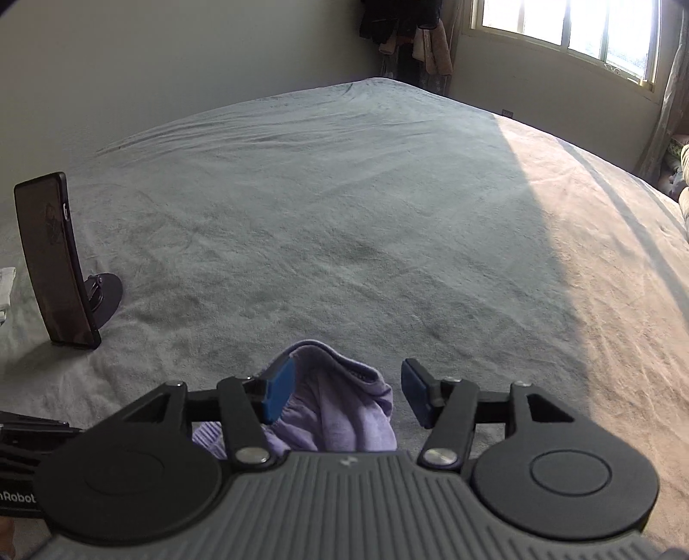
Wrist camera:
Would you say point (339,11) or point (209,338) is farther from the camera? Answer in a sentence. Comparing point (209,338) and point (339,11), the more distant object is point (339,11).
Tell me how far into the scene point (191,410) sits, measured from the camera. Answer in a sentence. In camera coordinates, point (191,410) has a depth of 86 millimeters.
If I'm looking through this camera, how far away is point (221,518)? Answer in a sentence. Measured from the camera, point (221,518) is 38 millimeters away.
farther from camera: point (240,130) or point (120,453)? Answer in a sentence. Checking point (240,130) against point (120,453), the farther from the camera turns out to be point (240,130).
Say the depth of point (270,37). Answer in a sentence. Relative to the camera, point (270,37) sits at a depth of 1386 millimeters.
